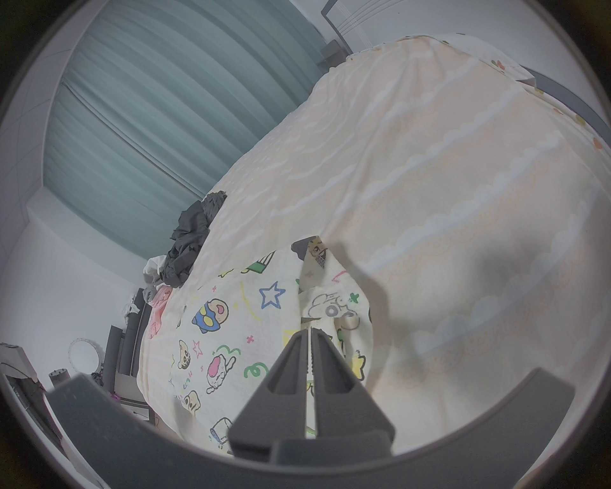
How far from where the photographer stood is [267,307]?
5.22 inches

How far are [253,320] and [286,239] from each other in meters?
0.128

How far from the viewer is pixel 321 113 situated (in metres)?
0.388

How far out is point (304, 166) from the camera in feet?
1.021

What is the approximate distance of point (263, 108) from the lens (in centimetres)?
106.6

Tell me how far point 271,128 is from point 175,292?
1363 millimetres

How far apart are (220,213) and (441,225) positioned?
662mm

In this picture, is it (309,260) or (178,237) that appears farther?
(178,237)

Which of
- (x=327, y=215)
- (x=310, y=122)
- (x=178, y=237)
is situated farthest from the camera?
(x=178, y=237)

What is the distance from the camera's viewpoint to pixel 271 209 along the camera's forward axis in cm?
31.3

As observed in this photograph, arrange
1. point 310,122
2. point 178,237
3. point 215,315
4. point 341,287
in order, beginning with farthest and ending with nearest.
point 178,237, point 310,122, point 215,315, point 341,287

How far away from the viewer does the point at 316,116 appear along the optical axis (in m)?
0.404

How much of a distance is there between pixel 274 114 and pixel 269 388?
1.567m

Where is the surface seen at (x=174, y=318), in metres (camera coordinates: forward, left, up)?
(0.409, 0.412, -0.231)

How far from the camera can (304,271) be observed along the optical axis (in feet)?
0.440

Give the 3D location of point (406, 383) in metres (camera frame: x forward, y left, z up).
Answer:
(0.078, -0.068, -0.093)

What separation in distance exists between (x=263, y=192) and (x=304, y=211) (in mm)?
190

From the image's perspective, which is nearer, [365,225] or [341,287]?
[341,287]

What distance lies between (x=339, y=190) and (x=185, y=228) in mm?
659

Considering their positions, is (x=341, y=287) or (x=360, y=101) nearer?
(x=341, y=287)

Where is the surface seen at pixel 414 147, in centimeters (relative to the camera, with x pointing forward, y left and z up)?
(15.3, -12.7, 11.3)

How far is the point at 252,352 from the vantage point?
0.406 feet

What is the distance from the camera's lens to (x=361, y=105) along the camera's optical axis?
0.747ft
